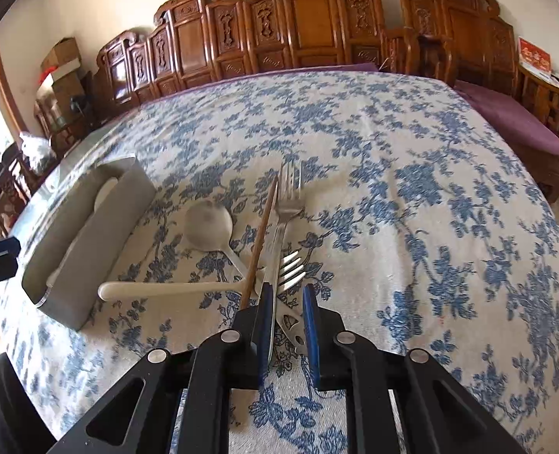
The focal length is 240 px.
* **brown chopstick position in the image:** <262, 235>
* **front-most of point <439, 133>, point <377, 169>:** point <377, 169>
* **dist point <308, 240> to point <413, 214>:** 9.4 cm
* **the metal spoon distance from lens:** 21.2 cm
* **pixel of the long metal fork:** <289, 200>
